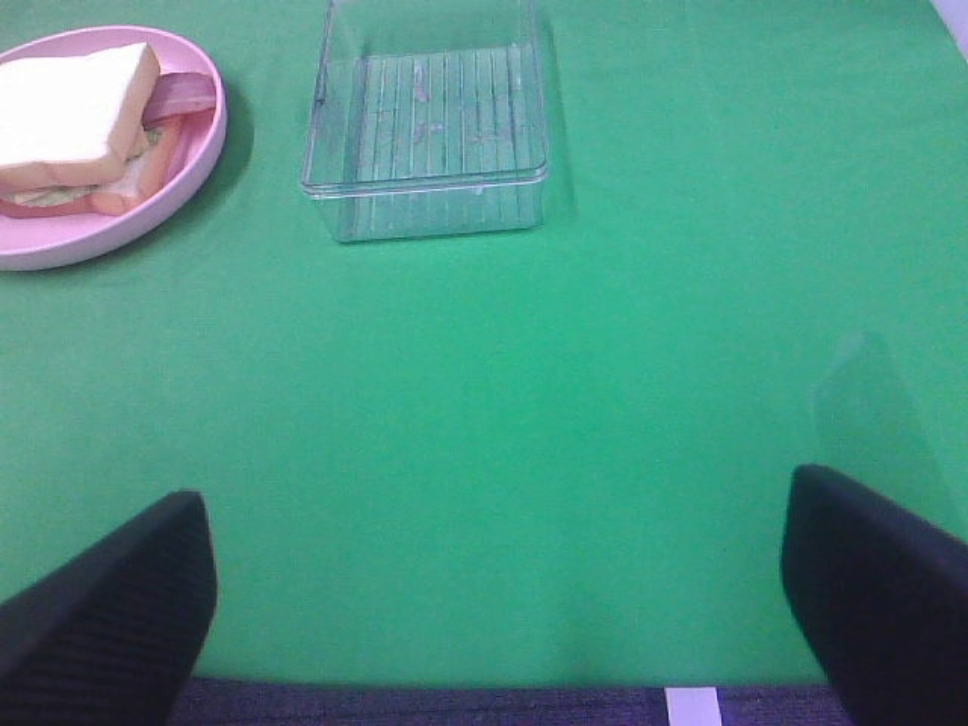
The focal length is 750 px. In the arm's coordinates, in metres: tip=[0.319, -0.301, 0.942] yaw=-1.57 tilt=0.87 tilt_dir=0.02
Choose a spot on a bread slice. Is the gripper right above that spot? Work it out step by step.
Bread slice: pixel (71, 109)
Spot straight below the gripper: (489, 668)
Error right in the picture ≈ -0.243 m
Error up in the picture ≈ 0.307 m
Picture right, in the arm's axes = (cos(yaw), sin(yaw)) = (cos(-1.57), sin(-1.57)) = (0.001, -1.000)
Picture up, in the arm's axes = (-sin(yaw), cos(yaw)) = (1.000, 0.001)
Move = error right × picture right + error up × picture up = -0.243 × (0.001, -1.000) + 0.307 × (1.000, 0.001) = (0.307, 0.243) m
Target = tip + move = (0.319, -0.301) + (0.307, 0.243) = (0.626, -0.058) m
Distance to move = √(0.307² + 0.243²) = 0.392 m
Lined up (within 0.02 m)? 0.392 ≥ 0.02, so no
